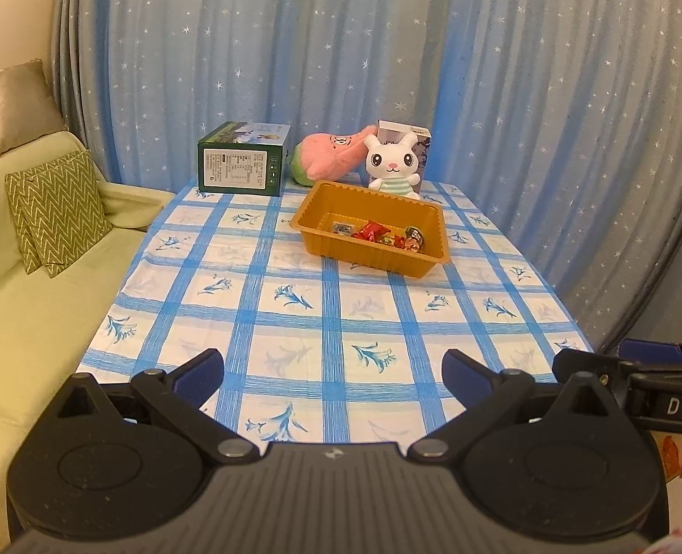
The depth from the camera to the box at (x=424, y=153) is 0.79 metres.
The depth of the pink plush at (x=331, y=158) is 0.79 metres.
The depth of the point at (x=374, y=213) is 0.71 metres.
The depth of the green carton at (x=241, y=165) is 0.72 metres.
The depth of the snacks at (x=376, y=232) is 0.64 metres.
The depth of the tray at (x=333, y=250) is 0.58 metres.
